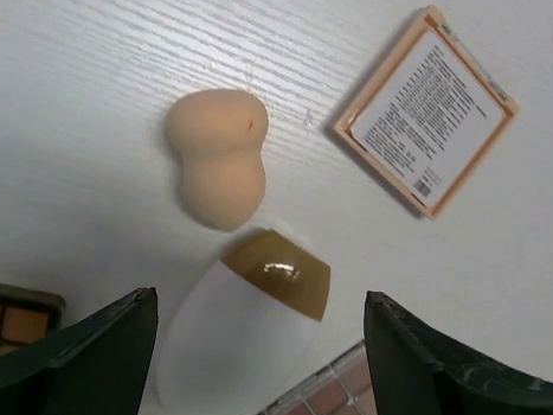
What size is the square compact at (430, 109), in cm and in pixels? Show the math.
Actual size ≈ 6.9 cm
Edge pixels: (378, 172), (473, 58)
Size in pixels = sqrt((473 - 378)^2 + (172 - 58)^2) = 148 px
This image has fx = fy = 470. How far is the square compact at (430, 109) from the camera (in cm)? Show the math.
Distance from the camera = focal length * actual size / size in pixels = 470 * 6.9 / 148 = 21.9 cm
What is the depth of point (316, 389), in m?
0.242
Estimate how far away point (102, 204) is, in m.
0.196
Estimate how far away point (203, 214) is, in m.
0.190
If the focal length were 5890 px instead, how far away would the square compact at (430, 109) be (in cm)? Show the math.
Distance from the camera = focal length * actual size / size in pixels = 5890 * 6.9 / 148 = 274.6 cm
